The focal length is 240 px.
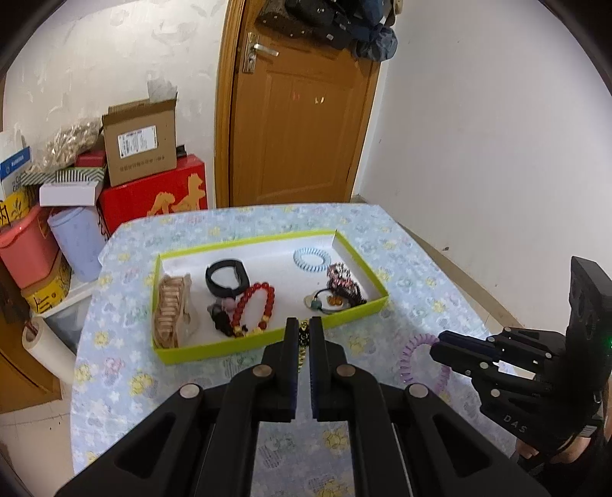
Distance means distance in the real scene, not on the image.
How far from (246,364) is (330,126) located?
1220 millimetres

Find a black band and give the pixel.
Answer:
(226, 277)

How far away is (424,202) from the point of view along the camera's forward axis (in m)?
1.208

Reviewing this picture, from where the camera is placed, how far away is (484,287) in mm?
1025

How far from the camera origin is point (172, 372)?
198mm

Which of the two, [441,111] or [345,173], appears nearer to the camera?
[441,111]

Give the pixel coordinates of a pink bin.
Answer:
(23, 249)

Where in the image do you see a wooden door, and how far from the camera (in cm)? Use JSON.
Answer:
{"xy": [295, 130], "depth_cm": 99.1}

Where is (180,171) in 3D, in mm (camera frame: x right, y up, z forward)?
(-413, 308, 676)

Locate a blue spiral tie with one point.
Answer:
[312, 259]

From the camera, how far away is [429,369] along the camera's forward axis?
0.780ft

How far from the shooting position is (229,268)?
322 millimetres

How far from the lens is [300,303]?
29.5cm

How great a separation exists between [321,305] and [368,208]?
337 millimetres

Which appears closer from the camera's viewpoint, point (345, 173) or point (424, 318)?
point (424, 318)

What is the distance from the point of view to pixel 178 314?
20.4 centimetres

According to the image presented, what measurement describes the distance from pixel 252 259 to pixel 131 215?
1.977ft

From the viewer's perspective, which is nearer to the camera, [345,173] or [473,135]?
[473,135]

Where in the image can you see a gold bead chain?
(303,338)

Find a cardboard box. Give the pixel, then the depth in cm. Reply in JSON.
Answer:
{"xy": [140, 143], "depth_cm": 53.2}

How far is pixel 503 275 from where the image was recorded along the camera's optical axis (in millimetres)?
914

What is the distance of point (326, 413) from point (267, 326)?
209 millimetres

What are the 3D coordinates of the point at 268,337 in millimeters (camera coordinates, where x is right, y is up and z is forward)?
(-35, -76, 230)
